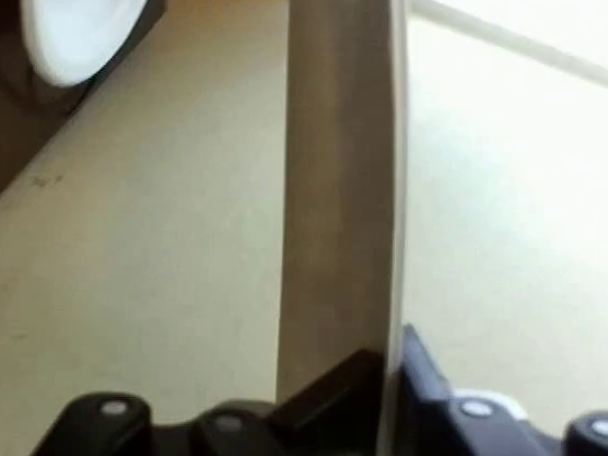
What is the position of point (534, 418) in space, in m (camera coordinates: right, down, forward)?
(0.141, 0.118, 0.504)

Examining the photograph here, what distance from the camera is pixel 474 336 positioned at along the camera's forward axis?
53.5 centimetres

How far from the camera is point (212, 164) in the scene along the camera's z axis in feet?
1.913

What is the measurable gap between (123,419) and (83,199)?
0.447 meters

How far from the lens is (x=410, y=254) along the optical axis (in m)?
0.568

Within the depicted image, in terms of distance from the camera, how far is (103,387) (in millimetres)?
461

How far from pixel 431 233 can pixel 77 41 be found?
0.280 metres

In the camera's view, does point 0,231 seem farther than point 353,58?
Yes

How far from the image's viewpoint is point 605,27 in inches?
27.84

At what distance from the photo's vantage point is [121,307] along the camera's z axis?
19.55 inches

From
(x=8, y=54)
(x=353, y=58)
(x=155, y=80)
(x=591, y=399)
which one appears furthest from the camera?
(x=155, y=80)

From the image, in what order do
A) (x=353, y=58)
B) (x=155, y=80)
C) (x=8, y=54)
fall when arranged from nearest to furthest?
1. (x=353, y=58)
2. (x=8, y=54)
3. (x=155, y=80)

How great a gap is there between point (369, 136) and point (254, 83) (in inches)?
19.72

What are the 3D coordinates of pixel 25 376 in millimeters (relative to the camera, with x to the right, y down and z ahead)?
(-164, 88, 456)

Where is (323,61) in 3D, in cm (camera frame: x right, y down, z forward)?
(0.3, -3.2, 16.0)

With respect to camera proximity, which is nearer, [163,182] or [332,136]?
[332,136]

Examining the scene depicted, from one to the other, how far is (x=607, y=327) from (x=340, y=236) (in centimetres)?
44.9

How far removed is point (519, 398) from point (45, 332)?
0.977 ft

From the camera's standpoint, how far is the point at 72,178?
55.2cm

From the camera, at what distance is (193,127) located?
0.603m

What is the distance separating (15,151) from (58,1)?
152mm

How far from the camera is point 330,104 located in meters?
0.160

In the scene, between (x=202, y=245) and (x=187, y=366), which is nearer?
(x=187, y=366)
